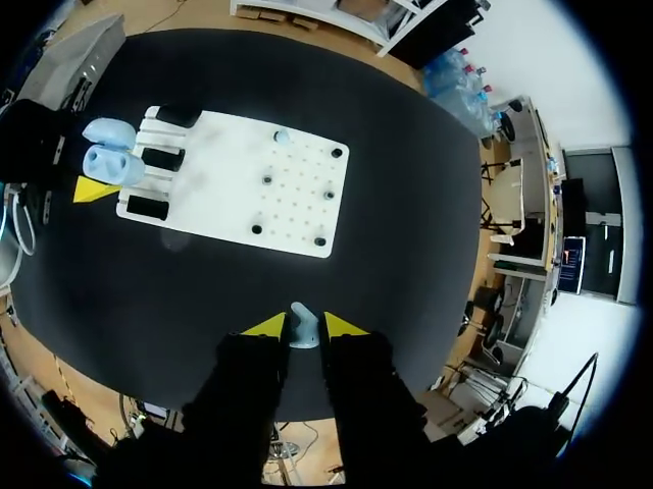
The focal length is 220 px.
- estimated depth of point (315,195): 27.2 centimeters
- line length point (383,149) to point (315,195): 14.0 centimeters
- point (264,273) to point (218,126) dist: 19.8 centimeters
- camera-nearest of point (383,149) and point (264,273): point (264,273)
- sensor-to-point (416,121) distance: 32.8 centimeters
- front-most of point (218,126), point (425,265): point (218,126)
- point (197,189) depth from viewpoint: 22.7 centimeters
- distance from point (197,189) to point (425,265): 37.6 centimeters
